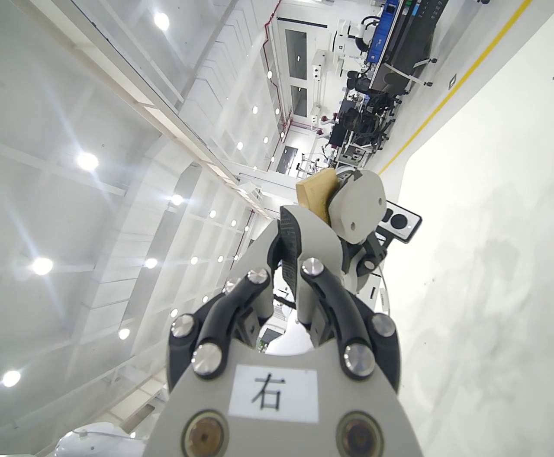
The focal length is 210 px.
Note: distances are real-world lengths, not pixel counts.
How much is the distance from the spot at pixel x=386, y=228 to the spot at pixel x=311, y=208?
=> 14.5 cm
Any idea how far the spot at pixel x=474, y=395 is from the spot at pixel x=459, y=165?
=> 33.6 cm
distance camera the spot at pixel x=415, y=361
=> 31.6 cm
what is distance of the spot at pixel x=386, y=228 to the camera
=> 24.1 cm
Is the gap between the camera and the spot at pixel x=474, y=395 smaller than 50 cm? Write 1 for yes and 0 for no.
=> 1
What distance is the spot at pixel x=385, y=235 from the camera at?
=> 24.9 cm
